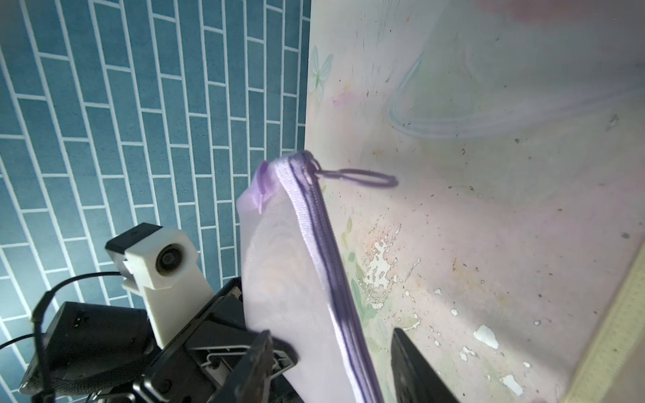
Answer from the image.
Q: which is deeper pixel (180, 196) or pixel (151, 118)
A: Pixel (180, 196)
Q: Say whether pixel (97, 265) is located less than 200 mm from the camera that shot this. Reply YES or NO.
A: NO
Q: Where along the depth axis is pixel (298, 47), counting from the camera?
A: 532 mm
